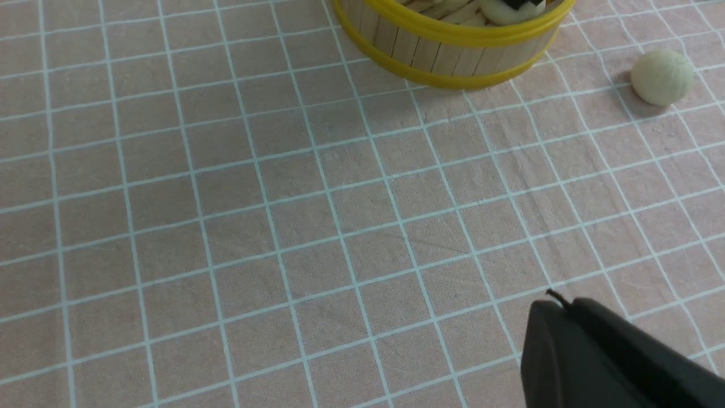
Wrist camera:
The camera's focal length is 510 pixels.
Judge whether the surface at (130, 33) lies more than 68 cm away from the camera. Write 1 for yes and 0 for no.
0

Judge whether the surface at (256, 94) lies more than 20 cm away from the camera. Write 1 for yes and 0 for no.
1

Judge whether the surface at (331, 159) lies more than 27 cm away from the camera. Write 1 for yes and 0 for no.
1

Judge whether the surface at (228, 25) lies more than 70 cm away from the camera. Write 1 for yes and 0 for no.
0

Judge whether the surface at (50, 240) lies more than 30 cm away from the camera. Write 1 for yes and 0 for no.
1

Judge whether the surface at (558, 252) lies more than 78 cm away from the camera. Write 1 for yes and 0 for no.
0

